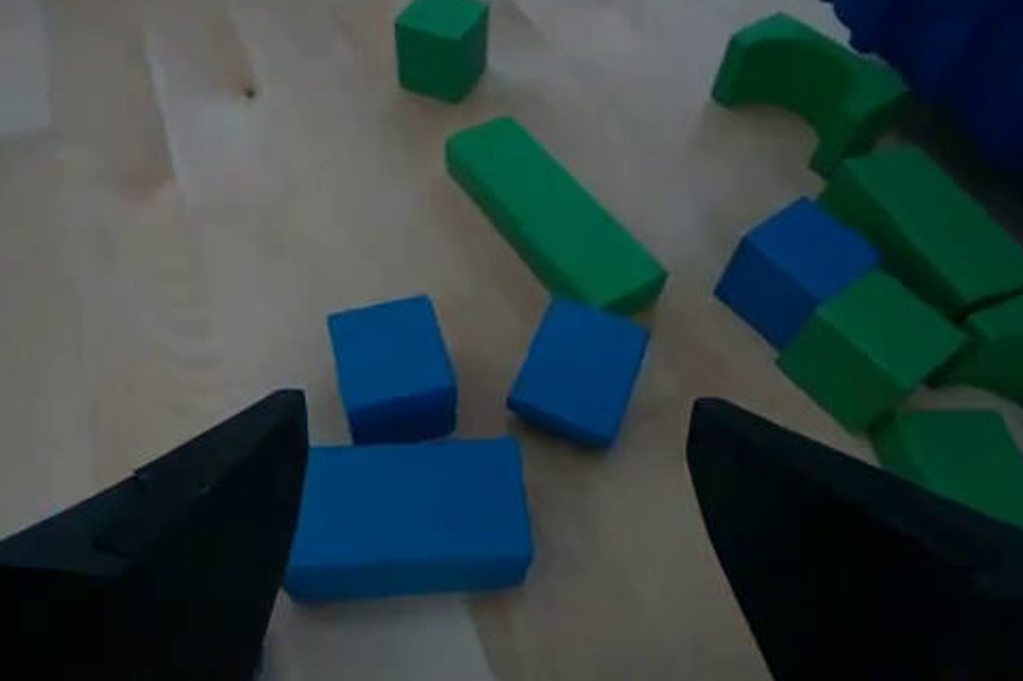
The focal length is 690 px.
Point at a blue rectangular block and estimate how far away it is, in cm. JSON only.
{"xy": [414, 516], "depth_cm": 15.8}
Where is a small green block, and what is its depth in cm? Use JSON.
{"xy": [873, 344], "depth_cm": 18.5}
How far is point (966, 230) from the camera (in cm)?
20.7
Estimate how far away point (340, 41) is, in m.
0.315
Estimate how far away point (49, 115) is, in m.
0.287
